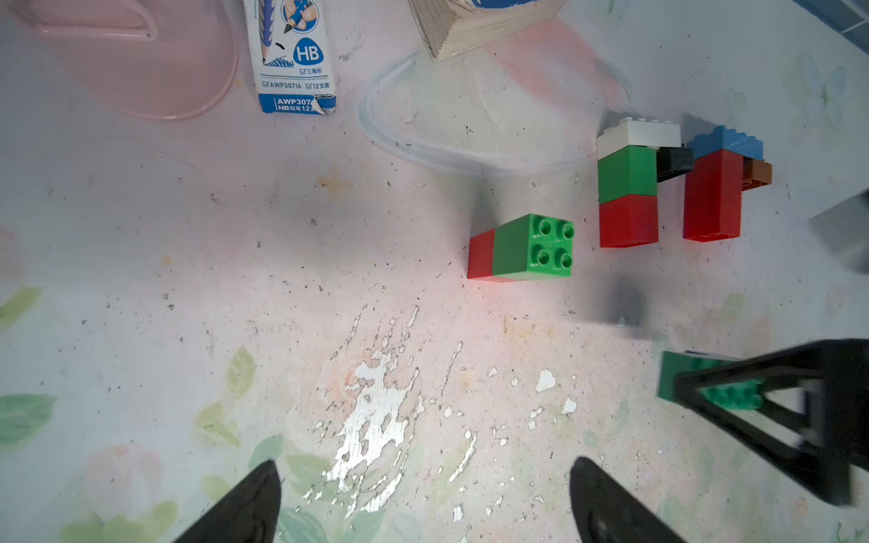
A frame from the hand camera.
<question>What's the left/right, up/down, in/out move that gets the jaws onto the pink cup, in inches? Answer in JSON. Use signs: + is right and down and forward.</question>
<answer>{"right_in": -4.9, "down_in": -4.6, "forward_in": 4.3}</answer>
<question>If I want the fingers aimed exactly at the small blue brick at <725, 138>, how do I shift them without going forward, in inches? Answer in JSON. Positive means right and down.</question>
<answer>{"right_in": 11.5, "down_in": -3.1}</answer>
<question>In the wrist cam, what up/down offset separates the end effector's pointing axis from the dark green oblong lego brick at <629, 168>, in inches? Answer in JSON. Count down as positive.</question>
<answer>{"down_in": -2.3}</answer>
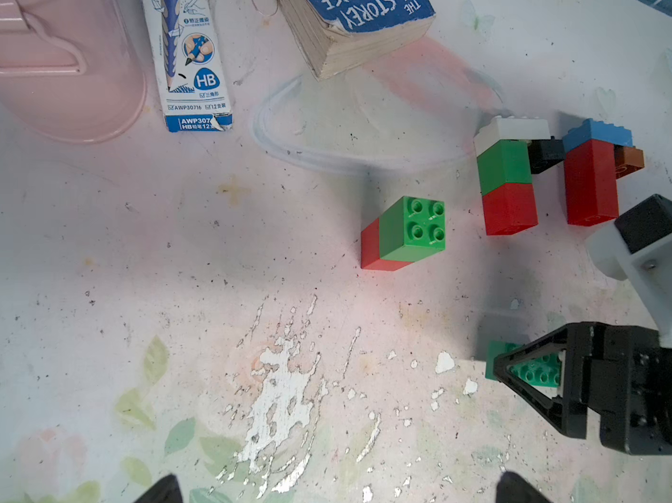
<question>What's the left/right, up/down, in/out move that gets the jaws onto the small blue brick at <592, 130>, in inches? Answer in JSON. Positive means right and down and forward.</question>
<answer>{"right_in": 10.5, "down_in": -3.2, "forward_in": 12.2}</answer>
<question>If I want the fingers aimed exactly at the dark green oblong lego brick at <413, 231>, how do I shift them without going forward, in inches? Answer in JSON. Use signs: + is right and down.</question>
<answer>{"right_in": 2.0, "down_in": -1.1}</answer>
